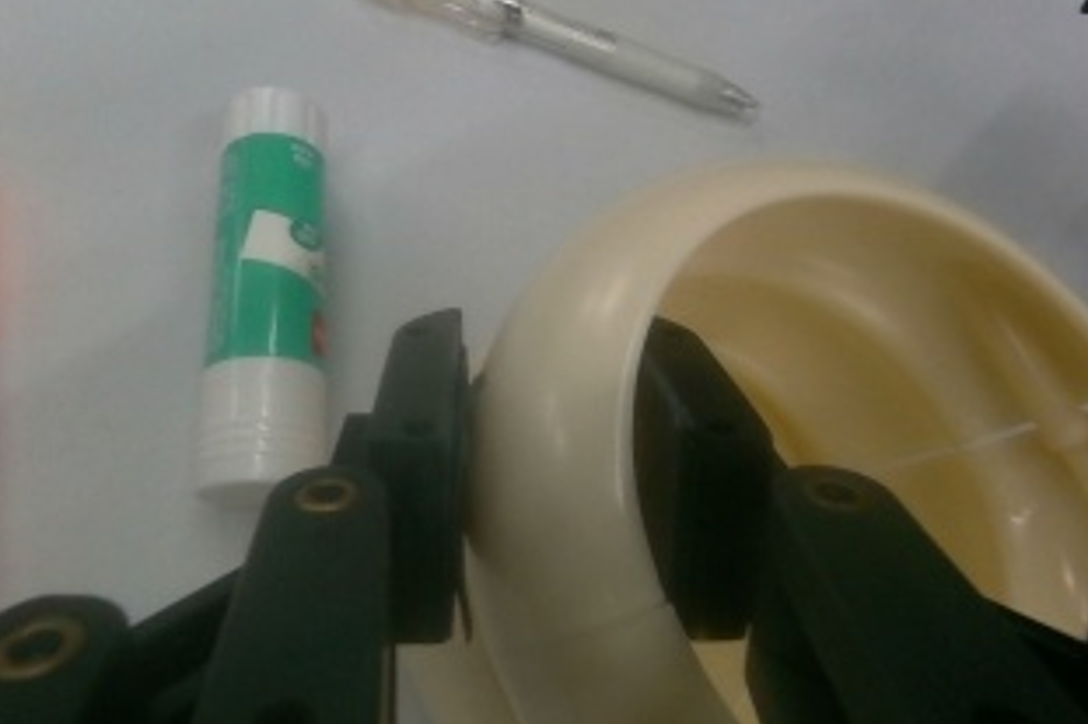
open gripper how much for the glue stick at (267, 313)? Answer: 23 mm
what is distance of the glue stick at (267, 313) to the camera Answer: 158 mm
